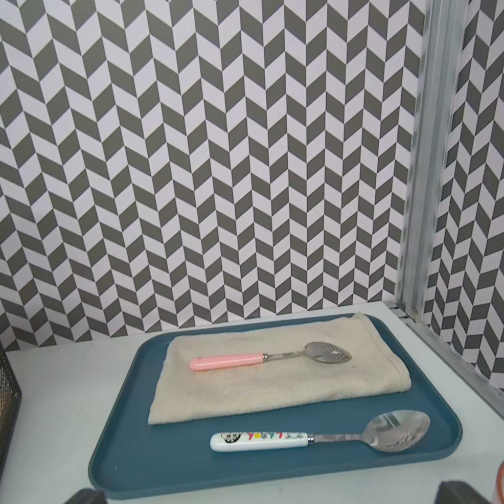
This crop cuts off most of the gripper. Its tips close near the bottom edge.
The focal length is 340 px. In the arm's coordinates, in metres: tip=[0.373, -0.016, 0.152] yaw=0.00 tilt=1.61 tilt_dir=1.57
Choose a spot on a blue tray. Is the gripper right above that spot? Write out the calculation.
Blue tray: at (158, 459)
Going straight down, the gripper lands: below the picture
Gap right in the picture ≈ -0.082 m
Gap up in the picture ≈ 0.145 m
Picture right, in the arm's axes = (cos(yaw), sin(yaw)) = (cos(0.00), sin(0.00)) = (1.000, 0.000)
Picture up, in the arm's axes = (-sin(yaw), cos(yaw)) = (0.000, 1.000)
Move = gap right × picture right + gap up × picture up = -0.082 × (1.000, 0.000) + 0.145 × (0.000, 1.000) = (-0.082, 0.145) m
New position = tip + move = (0.373, -0.016) + (-0.082, 0.145) = (0.291, 0.129) m
Length of the move = √((-0.082)² + 0.145²) = 0.167 m
Lined up (within 0.02 m)? 0.167 ≥ 0.02, so no
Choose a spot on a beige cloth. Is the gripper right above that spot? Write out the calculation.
Beige cloth: at (276, 377)
Going straight down, the gripper lands: below the picture
Gap right in the picture ≈ 0.025 m
Gap up in the picture ≈ 0.231 m
Picture right, in the arm's axes = (cos(yaw), sin(yaw)) = (cos(0.00), sin(0.00)) = (1.000, 0.000)
Picture up, in the arm's axes = (-sin(yaw), cos(yaw)) = (0.000, 1.000)
Move = gap right × picture right + gap up × picture up = 0.025 × (1.000, 0.000) + 0.231 × (0.000, 1.000) = (0.025, 0.231) m
New position = tip + move = (0.373, -0.016) + (0.025, 0.231) = (0.398, 0.215) m
Length of the move = √(0.025² + 0.231²) = 0.232 m
Lined up (within 0.02 m)? 0.232 ≥ 0.02, so no
